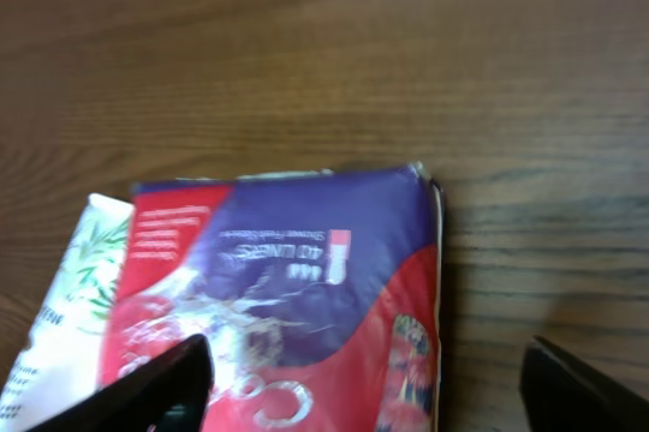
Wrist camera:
(1) In photo terms, if a rope tied to the Pantene tube at (53, 373) is pulled leftwards, does the Pantene tube at (53, 373) move toward the centre or away from the centre?
Solution: away from the centre
(2) In the camera's view, which way, right or left, should the Pantene tube at (53, 373) be pushed to move it away from the gripper?
Solution: left
